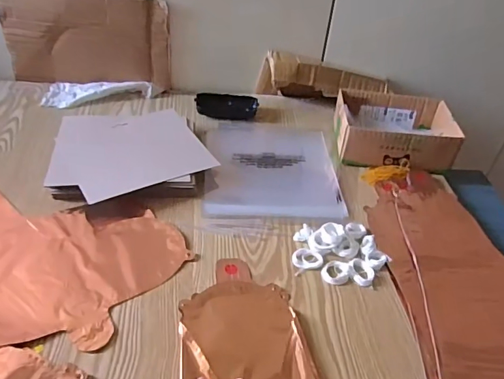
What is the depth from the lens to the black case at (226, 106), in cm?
78.7
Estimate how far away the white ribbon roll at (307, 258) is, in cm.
54.7
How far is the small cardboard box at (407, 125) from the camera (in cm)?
72.8
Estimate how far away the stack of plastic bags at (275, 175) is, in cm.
67.8
